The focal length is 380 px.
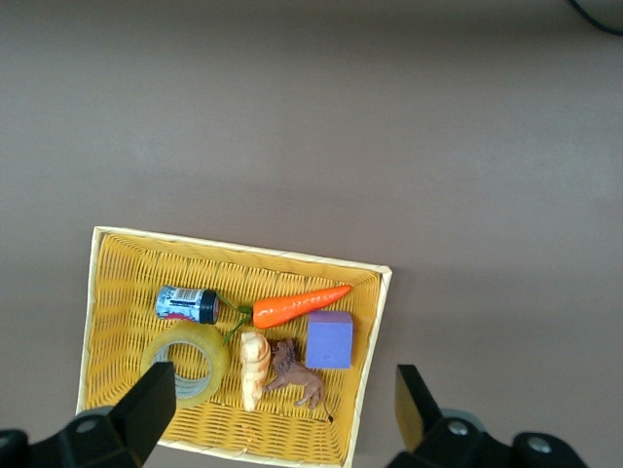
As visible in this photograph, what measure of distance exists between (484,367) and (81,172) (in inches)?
26.10

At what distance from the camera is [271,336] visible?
0.551 meters

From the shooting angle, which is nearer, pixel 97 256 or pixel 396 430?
pixel 97 256

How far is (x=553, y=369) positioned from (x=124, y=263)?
649 millimetres

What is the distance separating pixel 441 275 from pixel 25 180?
62.8 centimetres

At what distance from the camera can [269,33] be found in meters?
0.526

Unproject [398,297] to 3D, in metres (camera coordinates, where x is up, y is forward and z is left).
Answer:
(-0.091, 0.553, -0.124)

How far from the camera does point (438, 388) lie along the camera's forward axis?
1.847ft

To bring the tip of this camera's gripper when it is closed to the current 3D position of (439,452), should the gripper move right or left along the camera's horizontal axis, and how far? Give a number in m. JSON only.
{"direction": "right", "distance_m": 0.042}

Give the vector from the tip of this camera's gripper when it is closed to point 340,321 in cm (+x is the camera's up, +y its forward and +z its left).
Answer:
(-5.4, 33.6, -4.6)

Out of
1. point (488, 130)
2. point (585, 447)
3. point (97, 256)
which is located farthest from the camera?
point (585, 447)

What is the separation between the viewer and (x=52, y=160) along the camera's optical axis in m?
0.548

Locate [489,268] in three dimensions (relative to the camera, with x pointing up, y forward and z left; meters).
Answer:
(-0.048, 0.548, -0.256)

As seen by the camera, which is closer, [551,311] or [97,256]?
[97,256]

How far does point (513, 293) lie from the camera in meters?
0.550

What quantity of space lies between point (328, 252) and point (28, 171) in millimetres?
458

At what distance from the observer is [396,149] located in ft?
1.759

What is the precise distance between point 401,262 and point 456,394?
21.8cm

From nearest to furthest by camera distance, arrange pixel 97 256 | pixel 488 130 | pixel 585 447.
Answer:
pixel 97 256 < pixel 488 130 < pixel 585 447

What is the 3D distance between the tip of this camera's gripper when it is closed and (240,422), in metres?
0.448

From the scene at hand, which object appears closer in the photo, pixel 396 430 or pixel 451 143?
pixel 451 143

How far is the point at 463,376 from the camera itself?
561mm

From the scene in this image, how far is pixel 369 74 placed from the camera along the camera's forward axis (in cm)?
52.8

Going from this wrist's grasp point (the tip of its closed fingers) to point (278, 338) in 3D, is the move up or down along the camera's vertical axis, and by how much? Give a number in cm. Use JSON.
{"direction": "down", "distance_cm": 9.1}

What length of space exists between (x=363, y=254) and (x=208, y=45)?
0.371 m

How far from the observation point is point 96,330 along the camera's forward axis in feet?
1.694

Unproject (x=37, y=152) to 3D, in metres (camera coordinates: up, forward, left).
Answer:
(0.122, 0.547, 0.406)
